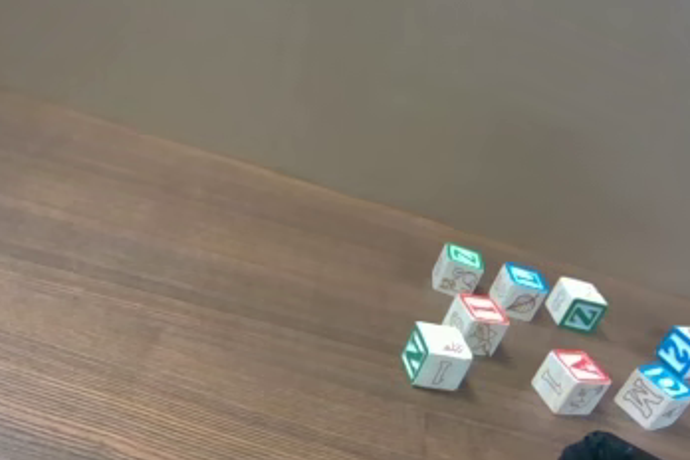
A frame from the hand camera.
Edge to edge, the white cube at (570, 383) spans 0.043 m.
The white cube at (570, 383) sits 0.408 m from the camera.
